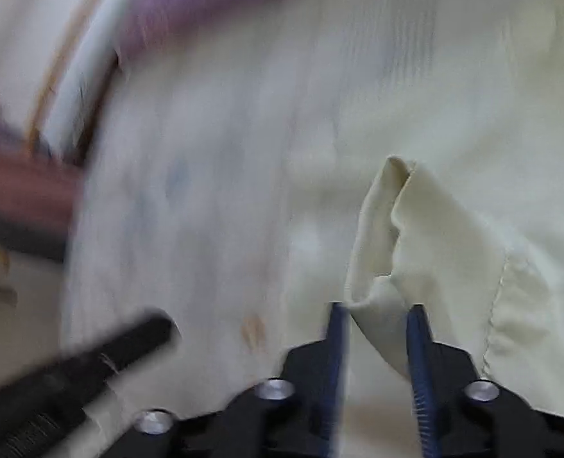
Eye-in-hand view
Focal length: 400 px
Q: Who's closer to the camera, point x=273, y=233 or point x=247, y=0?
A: Point x=273, y=233
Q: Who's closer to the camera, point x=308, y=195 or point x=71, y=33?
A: Point x=308, y=195
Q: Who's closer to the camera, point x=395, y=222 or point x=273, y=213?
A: Point x=395, y=222
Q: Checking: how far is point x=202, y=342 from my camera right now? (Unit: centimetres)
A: Roughly 41.8 cm
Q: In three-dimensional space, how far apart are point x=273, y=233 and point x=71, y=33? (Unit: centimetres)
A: Roughly 152.8 cm
